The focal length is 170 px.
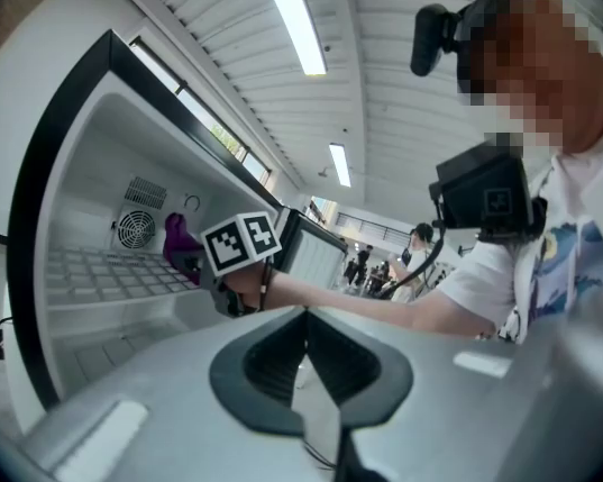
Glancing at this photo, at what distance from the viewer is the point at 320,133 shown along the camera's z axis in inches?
86.40

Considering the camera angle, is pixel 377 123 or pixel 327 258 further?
pixel 377 123

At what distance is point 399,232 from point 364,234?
0.86 m

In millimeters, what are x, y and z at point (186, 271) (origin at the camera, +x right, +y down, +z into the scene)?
(-194, 54, 256)

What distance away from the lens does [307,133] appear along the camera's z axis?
2.31 meters

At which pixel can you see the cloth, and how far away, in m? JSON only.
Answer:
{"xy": [179, 242], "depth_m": 0.266}

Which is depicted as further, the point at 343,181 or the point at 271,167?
the point at 271,167

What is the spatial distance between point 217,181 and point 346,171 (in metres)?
2.48

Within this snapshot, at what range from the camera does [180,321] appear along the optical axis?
1.284 feet

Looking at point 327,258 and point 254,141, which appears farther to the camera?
point 254,141

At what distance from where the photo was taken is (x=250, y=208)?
36.7cm

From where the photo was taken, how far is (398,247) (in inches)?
147.48

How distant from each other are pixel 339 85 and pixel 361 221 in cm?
309.6

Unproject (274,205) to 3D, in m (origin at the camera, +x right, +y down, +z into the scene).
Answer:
(-0.056, -0.075, 0.343)

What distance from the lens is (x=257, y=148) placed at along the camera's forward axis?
111.99 inches

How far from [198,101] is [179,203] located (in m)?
2.58

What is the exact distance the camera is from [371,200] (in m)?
3.78

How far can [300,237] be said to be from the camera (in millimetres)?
391
